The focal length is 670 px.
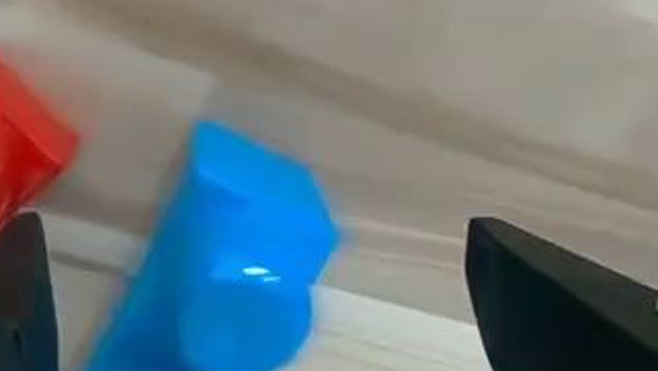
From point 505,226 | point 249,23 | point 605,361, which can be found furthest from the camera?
point 249,23

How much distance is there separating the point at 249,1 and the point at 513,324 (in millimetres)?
92

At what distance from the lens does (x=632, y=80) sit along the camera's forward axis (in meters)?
0.170

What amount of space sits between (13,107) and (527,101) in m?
0.120

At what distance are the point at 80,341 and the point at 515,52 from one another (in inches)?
5.15

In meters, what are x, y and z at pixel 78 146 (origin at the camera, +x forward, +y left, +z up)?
(0.153, 0.059, 0.009)

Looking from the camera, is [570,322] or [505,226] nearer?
[570,322]

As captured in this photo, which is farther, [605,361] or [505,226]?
[505,226]

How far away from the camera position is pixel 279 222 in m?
0.130

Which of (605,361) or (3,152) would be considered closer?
(605,361)

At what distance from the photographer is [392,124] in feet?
0.538

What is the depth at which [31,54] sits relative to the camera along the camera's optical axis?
14.4cm

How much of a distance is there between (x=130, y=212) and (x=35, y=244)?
74 mm

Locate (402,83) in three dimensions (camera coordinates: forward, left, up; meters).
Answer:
(0.161, -0.017, 0.025)

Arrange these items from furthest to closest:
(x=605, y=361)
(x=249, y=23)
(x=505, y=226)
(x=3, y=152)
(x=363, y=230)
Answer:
(x=363, y=230) → (x=249, y=23) → (x=3, y=152) → (x=505, y=226) → (x=605, y=361)

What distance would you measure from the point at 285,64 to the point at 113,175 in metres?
0.049

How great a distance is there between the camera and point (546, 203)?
17.8 cm

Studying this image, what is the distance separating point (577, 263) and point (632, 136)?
0.100 m

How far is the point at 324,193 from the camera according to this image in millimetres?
167

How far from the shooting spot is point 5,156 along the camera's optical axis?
12.7 cm

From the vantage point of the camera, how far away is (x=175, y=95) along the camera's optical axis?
0.153m

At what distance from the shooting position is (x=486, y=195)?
0.175 metres

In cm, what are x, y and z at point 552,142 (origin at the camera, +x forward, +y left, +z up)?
(17.3, -5.6, 1.1)
